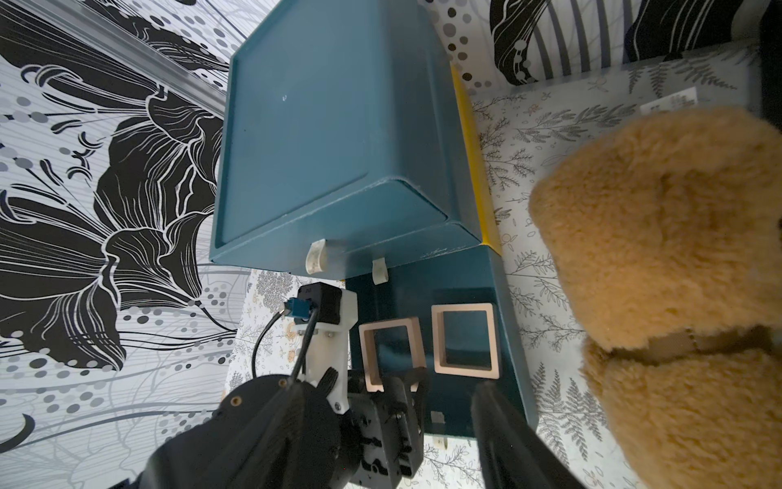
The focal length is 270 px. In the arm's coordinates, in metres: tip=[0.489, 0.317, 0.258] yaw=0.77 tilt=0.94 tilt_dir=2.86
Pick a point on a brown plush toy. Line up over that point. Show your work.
Brown plush toy: at (655, 212)
Going straight down, the gripper lands at: (519, 361)
Error right in the image ≈ 0.101 m
Error up in the image ≈ 0.079 m
Image right, in the arm's axes = (cos(yaw), sin(yaw)) = (cos(0.77), sin(0.77)) = (0.718, 0.696)
Image up, in the arm's axes = (-sin(yaw), cos(yaw)) = (-0.696, 0.718)
Move = error right × image right + error up × image up = 0.101 × (0.718, 0.696) + 0.079 × (-0.696, 0.718) = (0.018, 0.127) m
Target = tip + move = (0.489, 0.317) + (0.018, 0.127) = (0.507, 0.444) m
Distance to move = √(0.018² + 0.127²) = 0.128 m
Already lined up (within 0.02 m)? 0.128 ≥ 0.02, so no
